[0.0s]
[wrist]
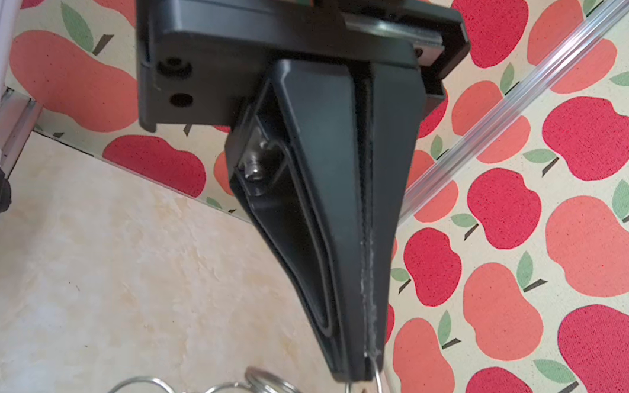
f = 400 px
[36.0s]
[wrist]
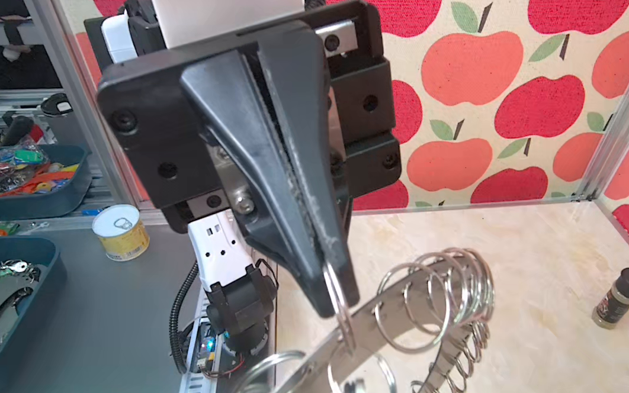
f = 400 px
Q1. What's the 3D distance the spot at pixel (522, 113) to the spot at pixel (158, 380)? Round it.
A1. Approximately 31 inches

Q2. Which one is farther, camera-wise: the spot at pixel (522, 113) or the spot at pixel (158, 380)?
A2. The spot at pixel (522, 113)

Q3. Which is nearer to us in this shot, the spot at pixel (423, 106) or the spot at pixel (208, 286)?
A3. The spot at pixel (208, 286)

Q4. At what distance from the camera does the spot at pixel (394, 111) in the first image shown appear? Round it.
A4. Approximately 4 inches

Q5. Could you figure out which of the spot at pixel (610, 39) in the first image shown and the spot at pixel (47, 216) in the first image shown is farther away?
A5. The spot at pixel (610, 39) in the first image shown

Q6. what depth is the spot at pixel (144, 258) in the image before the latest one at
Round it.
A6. Approximately 25 inches

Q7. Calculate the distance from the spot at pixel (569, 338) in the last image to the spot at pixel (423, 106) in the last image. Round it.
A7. Approximately 18 inches

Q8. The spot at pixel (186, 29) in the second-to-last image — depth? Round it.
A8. Approximately 4 inches

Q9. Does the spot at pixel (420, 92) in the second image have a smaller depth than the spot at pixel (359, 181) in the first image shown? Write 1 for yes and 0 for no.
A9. 0

